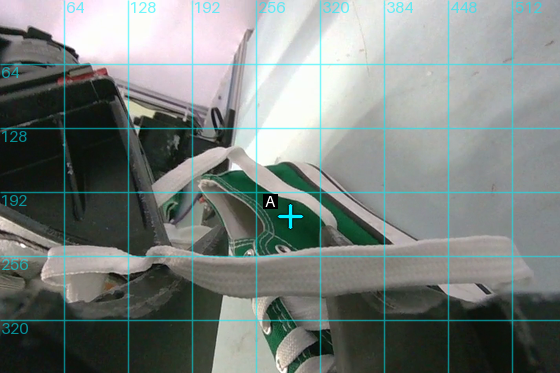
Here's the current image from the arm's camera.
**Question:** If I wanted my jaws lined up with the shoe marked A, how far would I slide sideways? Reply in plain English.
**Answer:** Roughly 1.0 cm to the right for the shoe marked A.

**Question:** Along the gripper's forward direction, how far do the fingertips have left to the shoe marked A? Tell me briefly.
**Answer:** 2.3 cm more.

